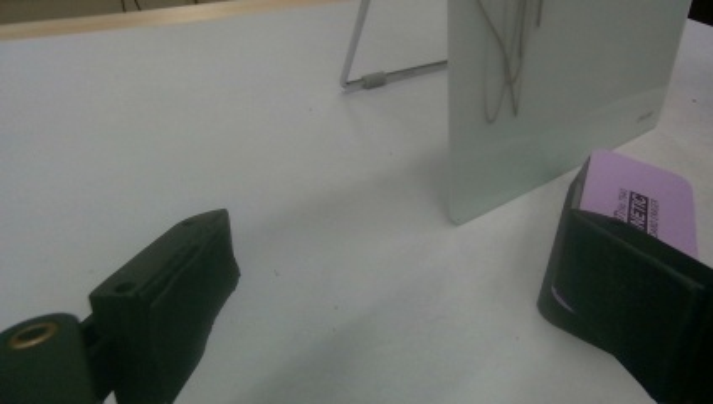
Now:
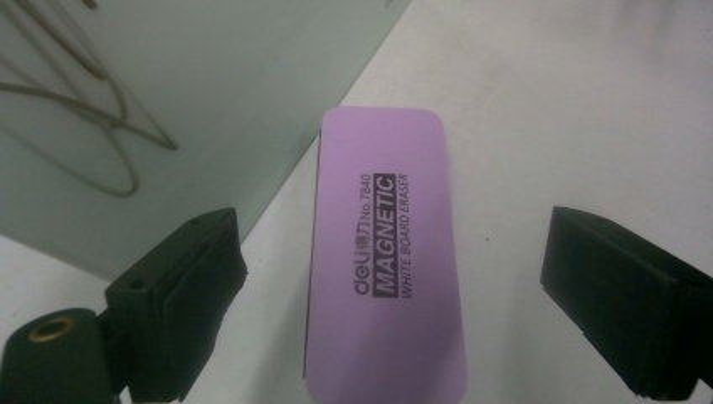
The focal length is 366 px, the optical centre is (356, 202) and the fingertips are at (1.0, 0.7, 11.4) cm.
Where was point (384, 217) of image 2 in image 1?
[637, 215]
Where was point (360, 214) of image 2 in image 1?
[617, 207]
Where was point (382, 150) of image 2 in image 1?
[639, 183]
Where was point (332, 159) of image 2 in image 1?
[597, 173]
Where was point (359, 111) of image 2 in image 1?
[625, 159]
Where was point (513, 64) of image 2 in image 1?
out of view
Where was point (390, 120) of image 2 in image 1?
[648, 170]
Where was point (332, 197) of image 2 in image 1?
[596, 190]
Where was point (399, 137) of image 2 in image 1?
[653, 181]
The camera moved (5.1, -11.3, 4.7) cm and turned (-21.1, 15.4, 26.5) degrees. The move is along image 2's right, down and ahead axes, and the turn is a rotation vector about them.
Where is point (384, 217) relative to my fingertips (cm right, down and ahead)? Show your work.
Match in image 1: (637, 215)
Lens distortion: small
Corrected for the turn = (637, 215) rotated by (21.1, -15.4, -26.5) degrees = (476, -16)
Disparity in y = -16 − 217 = -233 px
Pixels from centre = -16 − 202 = -218 px
Depth = (focal length × move down − pixels from centre × move ahead) ÷ disparity = (366 × (-11.3) − (-218) × 4.7) ÷ (-233) = (-4135.8 − (-1024.6)) ÷ (-233) = -3111.2 ÷ (-233) = 13.4 cm
Right of the camera = (x − centre x) × depth ÷ focal length = (384 − 356) × 13.4 ÷ 366 = 1.0 cm
Down from the camera = (y − centre y) × depth ÷ focal length = (217 − 202) × 13.4 ÷ 366 = 0.5 cm
From the fingertips = (right, down, depth) − fingertips = (1.0, 0.5, 13.4) − (1.0, 0.7, 11.4) = (0.0, -0.2, 2.0) cm
Would closing now pinch that exact spot? no
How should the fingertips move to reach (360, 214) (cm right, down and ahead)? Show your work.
Match in image 1: (617, 207)
Lens distortion: small
Corrected for the turn = (617, 207) rotated by (21.1, -15.4, -26.5) degrees = (459, -17)
Disparity in y = -17 − 214 = -231 px
Pixels from centre = -17 − 202 = -219 px
Depth = (focal length × move down − pixels from centre × move ahead) ÷ disparity = (366 × (-11.3) − (-219) × 4.7) ÷ (-231) = (-4135.8 − (-1029.3)) ÷ (-231) = -3106.5 ÷ (-231) = 13.4 cm
Right of the camera = (x − centre x) × depth ÷ focal length = (360 − 356) × 13.4 ÷ 366 = 0.1 cm
Down from the camera = (y − centre y) × depth ÷ focal length = (214 − 202) × 13.4 ÷ 366 = 0.4 cm
From the fingertips = (right, down, depth) − fingertips = (0.1, 0.4, 13.4) − (1.0, 0.7, 11.4) = (-0.9, -0.3, 2.0) cm
Would closing now pinch that exact spot? no
